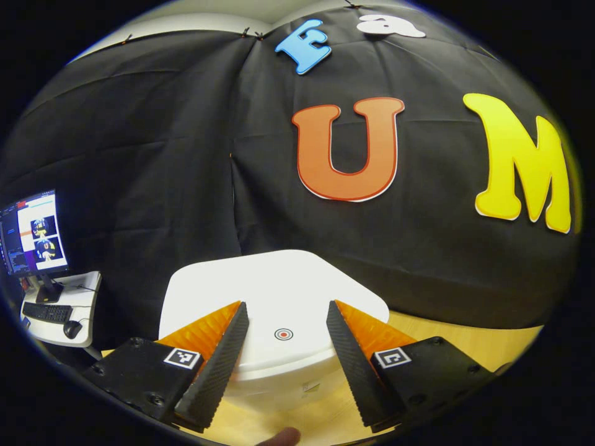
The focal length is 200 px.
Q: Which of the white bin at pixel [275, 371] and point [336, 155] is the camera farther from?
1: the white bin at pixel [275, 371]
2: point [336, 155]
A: 2: point [336, 155]
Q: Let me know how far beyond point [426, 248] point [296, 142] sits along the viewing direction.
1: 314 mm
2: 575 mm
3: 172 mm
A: 3: 172 mm
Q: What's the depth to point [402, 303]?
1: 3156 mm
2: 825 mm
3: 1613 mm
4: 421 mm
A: 4: 421 mm
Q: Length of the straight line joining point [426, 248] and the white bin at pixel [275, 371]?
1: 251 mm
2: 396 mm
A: 2: 396 mm
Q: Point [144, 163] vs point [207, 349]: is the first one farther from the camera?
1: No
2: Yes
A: 2: Yes
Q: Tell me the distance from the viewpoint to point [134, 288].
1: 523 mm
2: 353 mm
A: 1: 523 mm
